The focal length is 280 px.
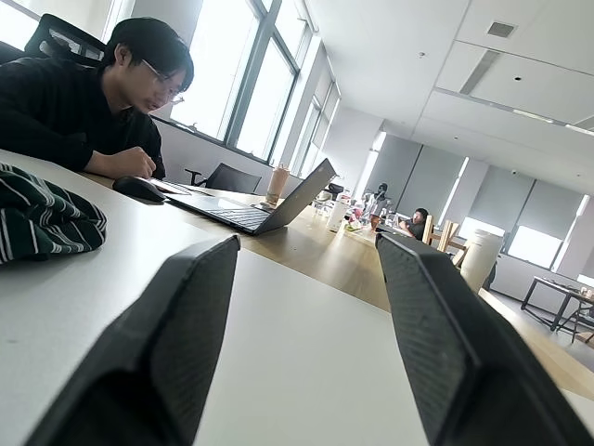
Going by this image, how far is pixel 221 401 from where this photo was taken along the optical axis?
0.178 meters

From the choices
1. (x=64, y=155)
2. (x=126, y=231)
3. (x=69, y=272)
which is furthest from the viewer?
(x=64, y=155)

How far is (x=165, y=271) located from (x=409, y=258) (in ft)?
0.201

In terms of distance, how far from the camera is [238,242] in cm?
10.5

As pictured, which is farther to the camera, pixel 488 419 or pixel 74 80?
pixel 74 80

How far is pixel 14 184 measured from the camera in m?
0.239

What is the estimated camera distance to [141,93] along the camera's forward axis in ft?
2.674

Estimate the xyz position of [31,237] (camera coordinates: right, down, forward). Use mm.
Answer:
(-224, 2, 232)

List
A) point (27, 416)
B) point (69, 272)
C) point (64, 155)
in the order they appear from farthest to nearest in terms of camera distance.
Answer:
1. point (64, 155)
2. point (69, 272)
3. point (27, 416)

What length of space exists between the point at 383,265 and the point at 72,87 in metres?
1.021

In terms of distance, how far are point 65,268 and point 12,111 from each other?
25.88 inches

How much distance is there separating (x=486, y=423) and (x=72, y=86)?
3.498ft

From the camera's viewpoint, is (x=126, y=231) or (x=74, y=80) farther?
(x=74, y=80)

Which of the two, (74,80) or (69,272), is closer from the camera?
(69,272)

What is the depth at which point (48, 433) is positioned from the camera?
0.041 m

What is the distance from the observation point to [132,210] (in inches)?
20.45

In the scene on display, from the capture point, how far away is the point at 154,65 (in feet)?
2.581

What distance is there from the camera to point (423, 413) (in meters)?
0.070

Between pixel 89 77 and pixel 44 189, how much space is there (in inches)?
29.69

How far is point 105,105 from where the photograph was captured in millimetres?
831

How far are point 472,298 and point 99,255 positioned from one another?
1.156ft

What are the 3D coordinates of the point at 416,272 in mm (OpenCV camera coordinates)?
(29, 9, 71)

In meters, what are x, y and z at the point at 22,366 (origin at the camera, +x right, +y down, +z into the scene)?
(-0.151, 0.071, 0.149)
